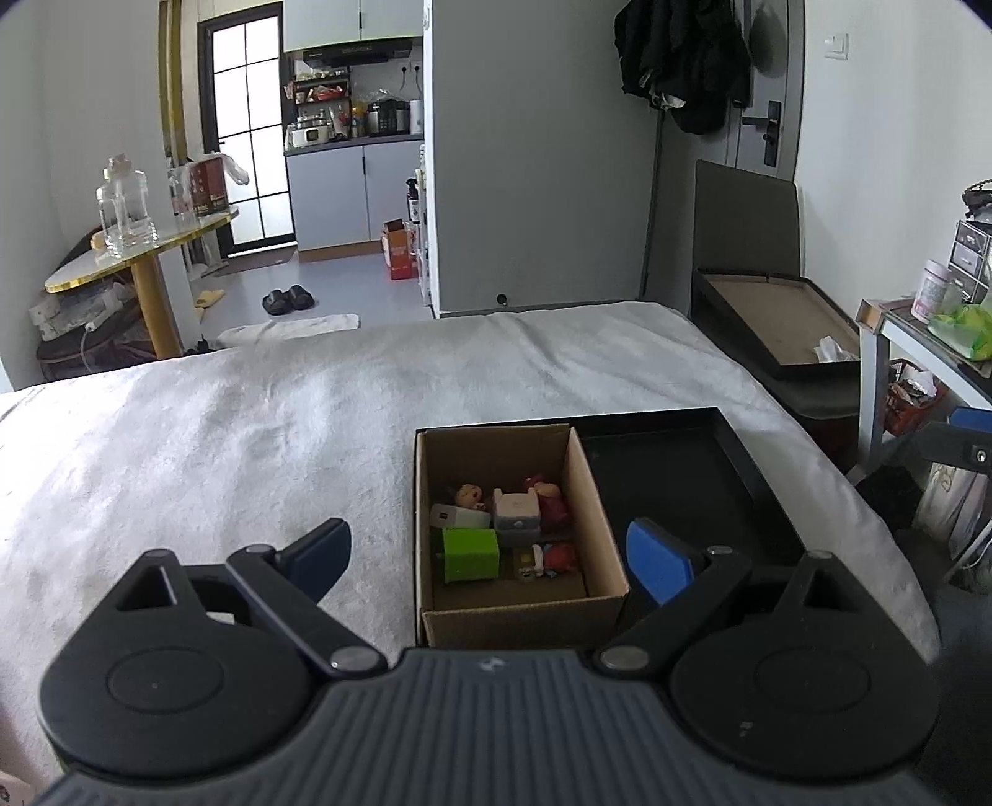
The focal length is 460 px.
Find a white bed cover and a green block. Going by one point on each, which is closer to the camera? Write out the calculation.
White bed cover: pixel (201, 457), depth: about 57.0 cm
Green block: pixel (470, 549), depth: about 39.1 cm
Comparison: 39.1 < 57.0
Answer: green block
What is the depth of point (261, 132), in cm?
257.5
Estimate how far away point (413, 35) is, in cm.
212.6
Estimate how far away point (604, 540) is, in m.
0.362
